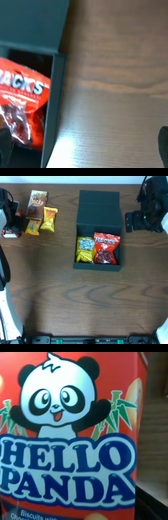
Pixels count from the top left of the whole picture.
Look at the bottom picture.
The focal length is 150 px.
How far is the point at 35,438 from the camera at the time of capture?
6.2 centimetres

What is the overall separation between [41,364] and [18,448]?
37mm

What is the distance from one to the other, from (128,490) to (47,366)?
6.2cm

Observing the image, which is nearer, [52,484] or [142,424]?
[52,484]

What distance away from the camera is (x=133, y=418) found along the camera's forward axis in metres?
0.063

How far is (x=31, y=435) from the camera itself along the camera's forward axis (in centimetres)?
6.2

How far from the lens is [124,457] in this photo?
6.3 centimetres

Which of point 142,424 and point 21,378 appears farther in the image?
point 142,424

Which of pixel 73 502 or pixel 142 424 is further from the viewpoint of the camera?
pixel 142 424

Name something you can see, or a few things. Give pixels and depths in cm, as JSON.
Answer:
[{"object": "red Hello Panda box", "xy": [66, 432], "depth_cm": 6.2}]

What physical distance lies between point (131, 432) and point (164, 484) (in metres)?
0.071

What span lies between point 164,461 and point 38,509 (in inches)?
3.50

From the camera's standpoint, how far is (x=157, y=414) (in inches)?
4.17

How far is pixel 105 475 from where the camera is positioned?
6.3cm

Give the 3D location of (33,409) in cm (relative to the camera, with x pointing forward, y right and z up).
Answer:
(6.3, -2.2, 1.1)

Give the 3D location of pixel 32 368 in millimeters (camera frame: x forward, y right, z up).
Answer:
(62, -22, 29)

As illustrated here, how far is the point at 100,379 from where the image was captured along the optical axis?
0.061 metres

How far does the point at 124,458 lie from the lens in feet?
0.206
